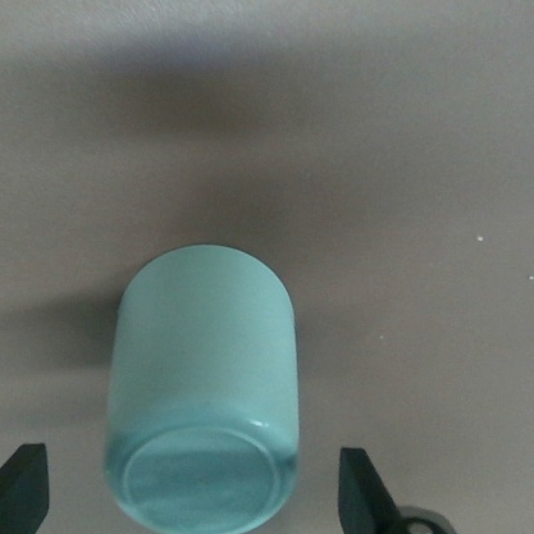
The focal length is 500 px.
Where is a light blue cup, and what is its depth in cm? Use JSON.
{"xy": [204, 398], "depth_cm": 13.0}
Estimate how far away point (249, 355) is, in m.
0.150
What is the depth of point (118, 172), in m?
0.182
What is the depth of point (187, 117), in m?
0.174
